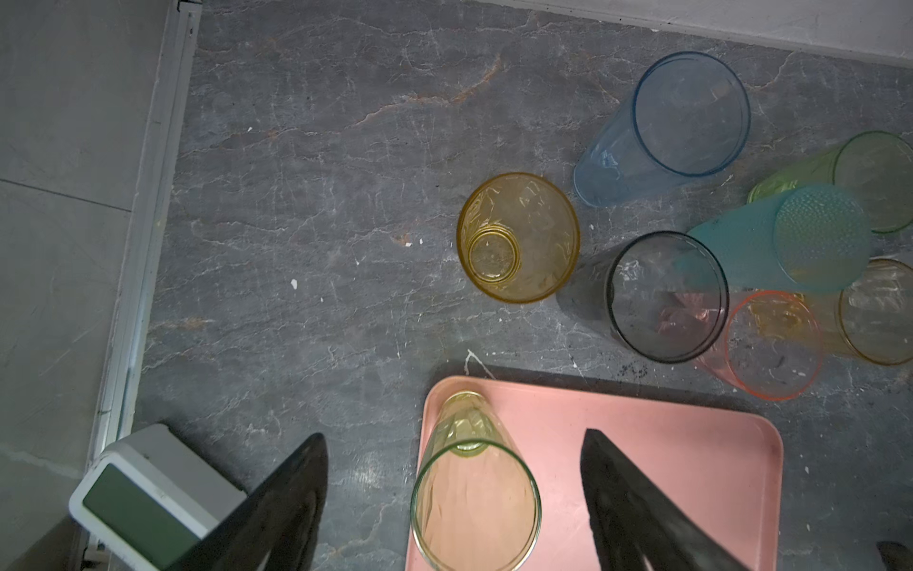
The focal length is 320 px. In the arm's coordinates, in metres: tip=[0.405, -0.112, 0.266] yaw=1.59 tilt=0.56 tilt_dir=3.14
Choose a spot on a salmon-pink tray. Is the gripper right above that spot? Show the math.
Salmon-pink tray: pixel (708, 453)
Spot straight below the gripper: (449, 344)
Offset right in the image ≈ 0.278 m
Offset up in the image ≈ -0.110 m
Image right, in the arm's axes = (cos(yaw), sin(yaw)) = (cos(1.59), sin(1.59)) = (-0.019, 1.000)
Image up, in the arm's axes = (-sin(yaw), cos(yaw)) = (-1.000, -0.019)
Move = offset right * image right + offset up * image up = 0.278 * (-0.019, 1.000) + (-0.110) * (-1.000, -0.019) = (0.105, 0.280) m
New position = tip + move = (0.405, -0.112) + (0.105, 0.280) = (0.510, 0.168) m
Length of the move = sqrt(0.105^2 + 0.280^2) = 0.299 m
Lined up (within 0.02 m)? 0.299 >= 0.02, so no
